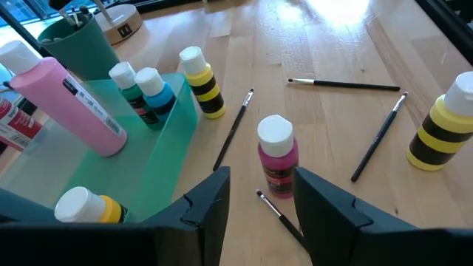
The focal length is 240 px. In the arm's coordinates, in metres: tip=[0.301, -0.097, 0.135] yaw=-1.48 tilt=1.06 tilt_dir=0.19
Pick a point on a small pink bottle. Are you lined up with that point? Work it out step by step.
Small pink bottle: at (277, 154)
Going straight down, the gripper lands at: (279, 257)
Error right in the picture ≈ 0.010 m
Error up in the picture ≈ 0.053 m
Picture right, in the arm's axes = (cos(yaw), sin(yaw)) = (cos(-1.48), sin(-1.48)) = (0.091, -0.996)
Picture up, in the arm's axes = (-sin(yaw), cos(yaw)) = (0.996, 0.091)
Move = error right × picture right + error up × picture up = 0.010 × (0.091, -0.996) + 0.053 × (0.996, 0.091) = (0.054, -0.005) m
Target = tip + move = (0.301, -0.097) + (0.054, -0.005) = (0.355, -0.102) m
Length of the move = √(0.054² + (-0.005)²) = 0.054 m
Lined up (within 0.02 m)? 0.054 ≥ 0.02, so no
